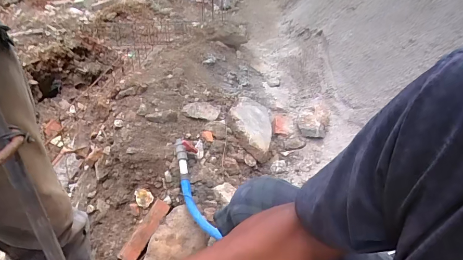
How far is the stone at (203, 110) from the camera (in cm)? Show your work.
Edges: (182, 107), (220, 113)
Physical size ≈ 14.1 cm
Size in the image = √((220 - 182)² + (113 - 107)²) = 38 px
Focal length ≈ 310 px
Depth = focal length · physical size / size in the image = 310 · 14.1 / 38 = 115.0 cm
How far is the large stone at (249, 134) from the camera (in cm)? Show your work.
Edges: (257, 102), (257, 161)
Physical size ≈ 23.7 cm
Size in the image = 161 - 102 = 59 px
Depth = focal length · physical size / size in the image = 310 · 23.7 / 59 = 124.5 cm
